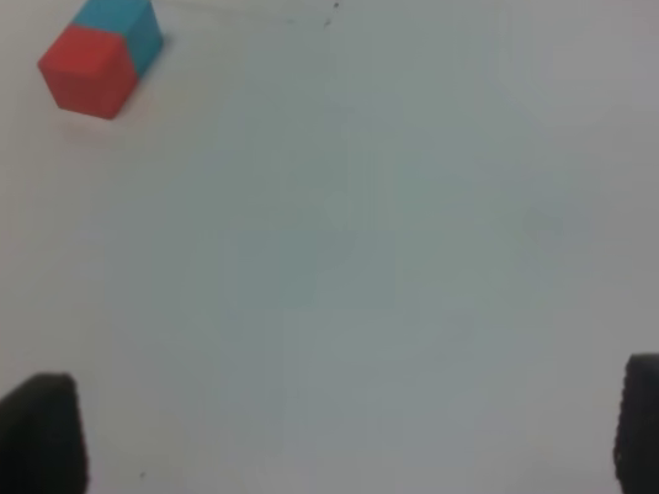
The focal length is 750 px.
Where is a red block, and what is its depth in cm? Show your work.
Pixel: (88, 69)
Edge pixels: (41, 60), (136, 81)
Size in pixels = sqrt((136 - 41)^2 + (81 - 60)^2) = 97 px
True size ≈ 6.1 cm
Depth = focal length * true size / size in pixels = 750 * 6.1 / 97 = 47.2 cm
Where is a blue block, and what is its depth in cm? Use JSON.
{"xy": [121, 12], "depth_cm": 50.9}
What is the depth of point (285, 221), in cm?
43.8
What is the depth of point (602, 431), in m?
0.354
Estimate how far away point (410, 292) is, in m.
0.405
